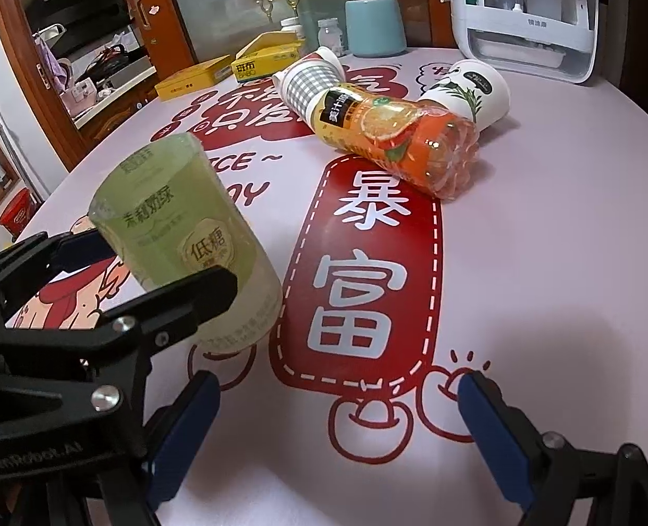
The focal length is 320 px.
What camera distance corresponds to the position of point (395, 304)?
174mm

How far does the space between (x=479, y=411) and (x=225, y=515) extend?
0.419 ft

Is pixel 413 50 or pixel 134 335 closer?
pixel 134 335

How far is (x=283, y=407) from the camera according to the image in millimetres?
148

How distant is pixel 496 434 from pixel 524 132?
32.2cm

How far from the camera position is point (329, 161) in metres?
0.281

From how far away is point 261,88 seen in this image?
49.1cm

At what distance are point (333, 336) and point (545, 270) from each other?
0.139 m

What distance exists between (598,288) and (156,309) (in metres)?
0.237

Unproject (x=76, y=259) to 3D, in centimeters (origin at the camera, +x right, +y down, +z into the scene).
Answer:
(-13.3, -0.5, 13.4)

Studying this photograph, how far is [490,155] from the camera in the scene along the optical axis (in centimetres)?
25.0

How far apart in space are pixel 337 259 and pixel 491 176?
149 mm

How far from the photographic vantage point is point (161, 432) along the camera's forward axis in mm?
72

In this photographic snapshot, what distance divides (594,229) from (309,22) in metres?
0.713

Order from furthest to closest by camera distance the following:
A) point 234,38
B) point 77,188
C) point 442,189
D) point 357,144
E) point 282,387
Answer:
point 234,38 → point 77,188 → point 357,144 → point 442,189 → point 282,387

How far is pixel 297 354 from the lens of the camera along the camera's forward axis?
0.166 meters

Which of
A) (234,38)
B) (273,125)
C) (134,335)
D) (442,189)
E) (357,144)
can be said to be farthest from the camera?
(234,38)

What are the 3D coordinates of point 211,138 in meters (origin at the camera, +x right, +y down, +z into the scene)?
(-0.151, -0.168, 0.385)

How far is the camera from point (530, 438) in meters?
0.064

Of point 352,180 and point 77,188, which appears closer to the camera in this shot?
point 352,180

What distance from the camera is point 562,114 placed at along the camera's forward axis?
0.972 ft

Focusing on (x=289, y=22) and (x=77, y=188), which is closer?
(x=77, y=188)

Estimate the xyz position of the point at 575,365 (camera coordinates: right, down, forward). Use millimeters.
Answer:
(134, 53, 125)
